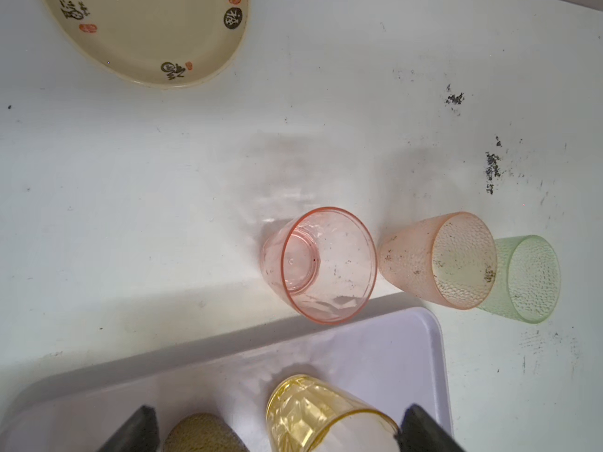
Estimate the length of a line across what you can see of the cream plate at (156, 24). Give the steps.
True size: about 13.2 cm
Edge pixels: (62, 28), (244, 28)
Size in the image = 244 - 62 = 182 px
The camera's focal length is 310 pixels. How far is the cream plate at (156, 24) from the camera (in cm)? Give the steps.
Depth = focal length * true size / size in the image = 310 * 13.2 / 182 = 22.5 cm
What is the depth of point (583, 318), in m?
0.429
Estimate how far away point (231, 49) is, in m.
0.257
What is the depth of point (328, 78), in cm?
30.3
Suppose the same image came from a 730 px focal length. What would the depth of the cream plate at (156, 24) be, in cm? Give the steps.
Depth = focal length * true size / size in the image = 730 * 13.2 / 182 = 52.9 cm
